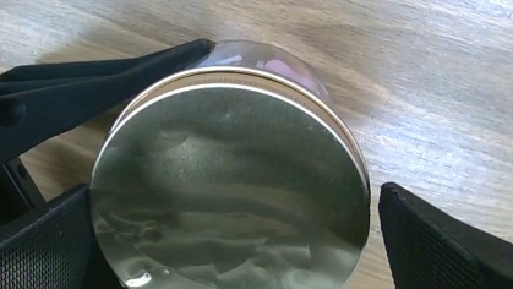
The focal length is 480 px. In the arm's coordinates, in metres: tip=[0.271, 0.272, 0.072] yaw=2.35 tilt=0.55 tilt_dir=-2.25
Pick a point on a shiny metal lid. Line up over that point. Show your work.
Shiny metal lid: at (232, 187)
Where the gripper would land: (251, 135)
Offset right in the image ≈ 0.000 m
Offset up in the image ≈ 0.008 m, ignoring height (the point only appears below the landing spot because of the viewpoint)
Image right, in the arm's axes = (cos(yaw), sin(yaw)) = (cos(2.35), sin(2.35)) = (-0.703, 0.711)
Image up, in the arm's axes = (-sin(yaw), cos(yaw)) = (-0.711, -0.703)
Move = offset right * image right + offset up * image up = 0.000 * (-0.703, 0.711) + 0.008 * (-0.711, -0.703) = (-0.006, -0.006) m
Target = tip + move = (0.271, 0.272) + (-0.006, -0.006) = (0.265, 0.266) m
Distance to move = sqrt((-0.006)^2 + (-0.006)^2) = 0.008 m
Lined up to begin with (within 0.02 m)? 0.008 < 0.02, so yes
